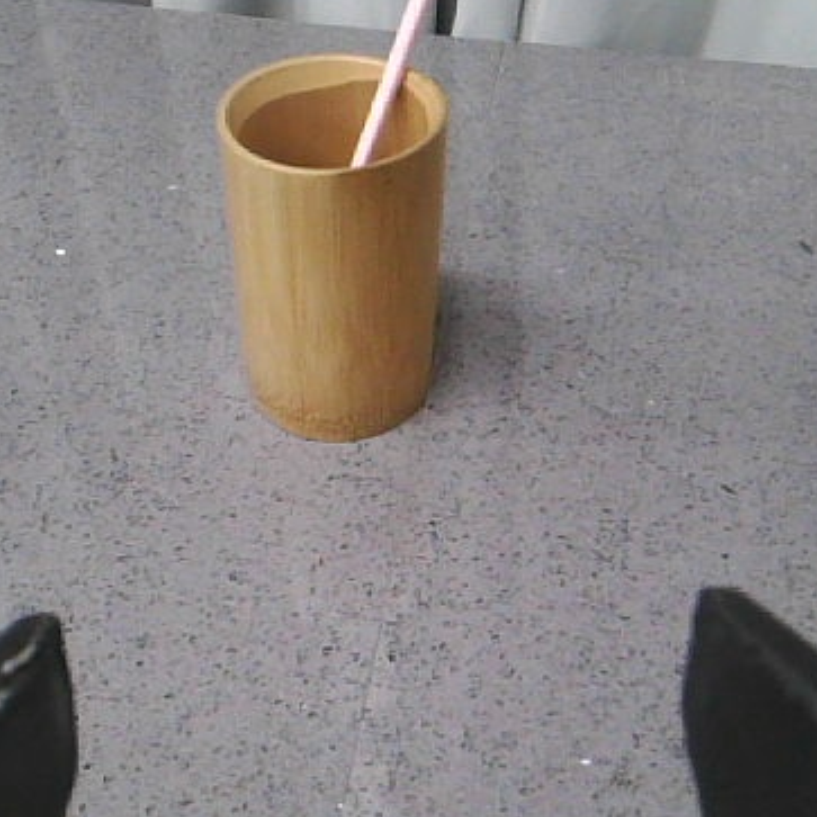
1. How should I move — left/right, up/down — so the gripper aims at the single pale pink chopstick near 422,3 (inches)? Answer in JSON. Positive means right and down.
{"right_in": 0.5, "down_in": -2.3}
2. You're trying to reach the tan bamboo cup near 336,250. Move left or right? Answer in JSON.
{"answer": "left"}
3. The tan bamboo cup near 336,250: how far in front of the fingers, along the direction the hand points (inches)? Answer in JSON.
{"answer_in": 10.6}
